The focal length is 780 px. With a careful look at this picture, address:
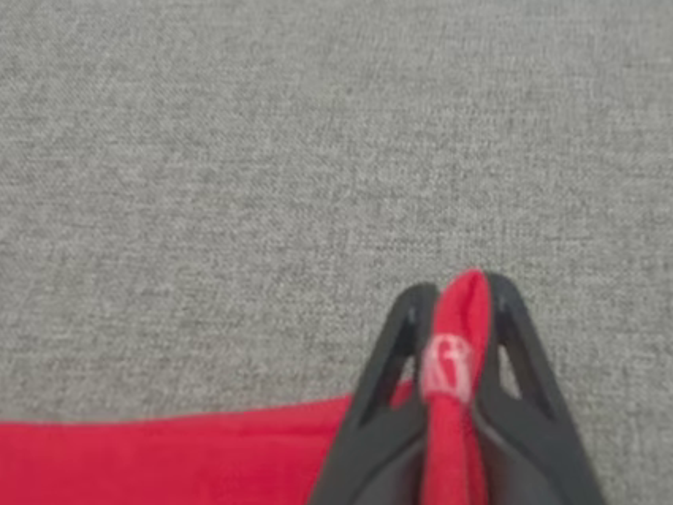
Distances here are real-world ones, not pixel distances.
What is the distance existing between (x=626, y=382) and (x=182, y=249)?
89mm

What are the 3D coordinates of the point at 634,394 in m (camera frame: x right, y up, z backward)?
(0.049, -0.024, -0.123)

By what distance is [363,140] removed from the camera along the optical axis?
6.58 inches

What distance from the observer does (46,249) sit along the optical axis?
169mm

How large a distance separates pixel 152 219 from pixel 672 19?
0.124 meters

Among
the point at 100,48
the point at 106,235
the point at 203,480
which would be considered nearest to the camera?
the point at 203,480

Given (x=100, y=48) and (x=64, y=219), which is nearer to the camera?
(x=64, y=219)

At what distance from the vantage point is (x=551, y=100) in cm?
16.3

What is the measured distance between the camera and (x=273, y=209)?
0.529 feet

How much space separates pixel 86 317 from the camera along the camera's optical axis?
157 millimetres

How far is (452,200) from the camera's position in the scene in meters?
0.153

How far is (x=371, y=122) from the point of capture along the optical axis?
0.558 feet

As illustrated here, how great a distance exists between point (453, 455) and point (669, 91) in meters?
0.113

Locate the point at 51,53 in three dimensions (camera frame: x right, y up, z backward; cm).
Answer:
(-7.1, 5.1, -20.8)

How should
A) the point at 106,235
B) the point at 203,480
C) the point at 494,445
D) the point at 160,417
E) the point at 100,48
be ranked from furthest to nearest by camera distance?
the point at 100,48
the point at 106,235
the point at 160,417
the point at 203,480
the point at 494,445

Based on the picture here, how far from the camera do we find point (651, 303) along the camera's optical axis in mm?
132

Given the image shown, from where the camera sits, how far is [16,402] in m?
0.149

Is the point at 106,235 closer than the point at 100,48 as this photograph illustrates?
Yes

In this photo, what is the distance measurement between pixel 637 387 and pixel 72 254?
0.371 feet

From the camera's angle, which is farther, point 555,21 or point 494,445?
point 555,21

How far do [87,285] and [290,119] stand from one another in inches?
2.14

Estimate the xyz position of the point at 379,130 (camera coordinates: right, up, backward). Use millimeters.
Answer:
(9, 26, -168)

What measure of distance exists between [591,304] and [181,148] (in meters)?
0.095
